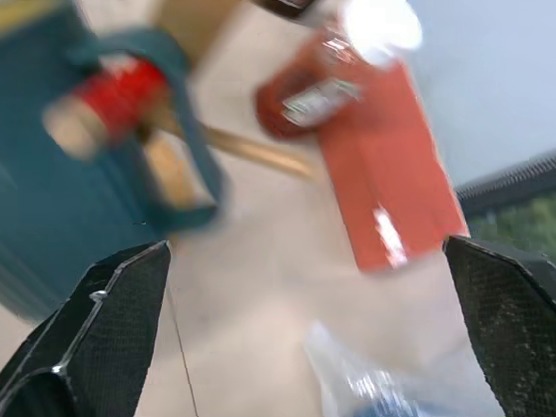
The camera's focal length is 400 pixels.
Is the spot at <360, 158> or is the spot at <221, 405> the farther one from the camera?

The spot at <360, 158>

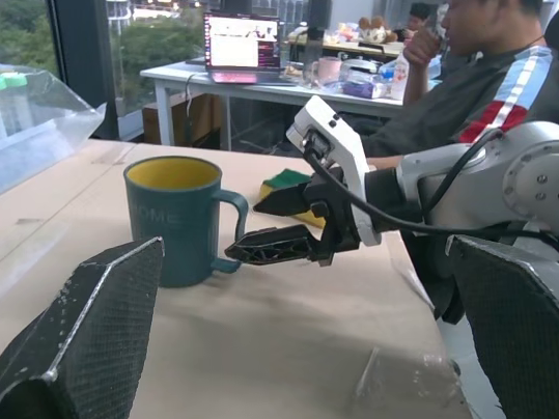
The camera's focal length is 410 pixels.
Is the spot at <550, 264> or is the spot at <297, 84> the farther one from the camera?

The spot at <297, 84>

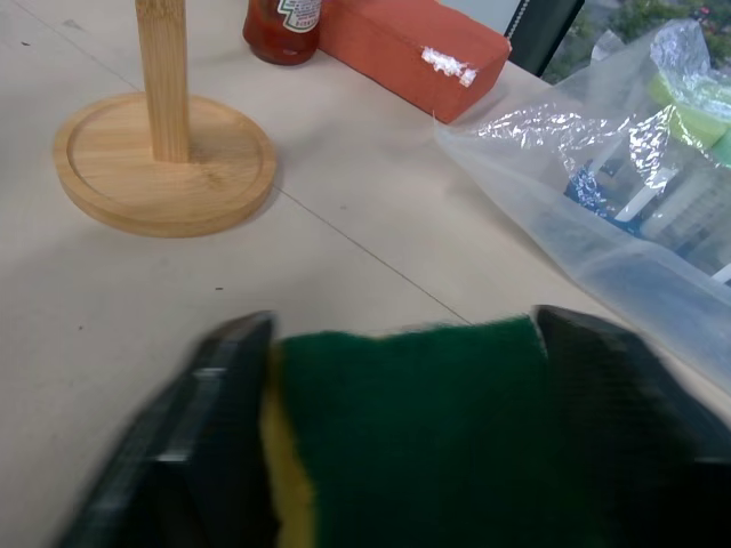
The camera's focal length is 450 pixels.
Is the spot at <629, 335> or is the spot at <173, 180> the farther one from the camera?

The spot at <173, 180>

